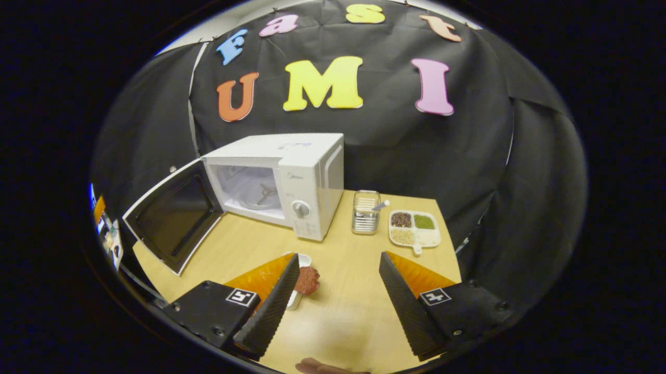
If you measured from the camera, would the tabletop @ x=343, y=307 or the microwave oven @ x=281, y=182 be closer?
the tabletop

Give me the range from the camera to the point at x=338, y=321.
10.1 inches

camera to the point at x=460, y=129 distance pls
20.8 inches

When you look at this photo, can you tell me which of the two, the point at x=387, y=237 or the point at x=325, y=296, is positioned farther away from the camera that took it?
the point at x=387, y=237

Estimate the camera's range to the point at x=362, y=317.
10.4 inches

i need the depth for the point at x=361, y=257
16.2 inches

Looking at this photo, what's the depth of the point at x=201, y=199?
17.5 inches

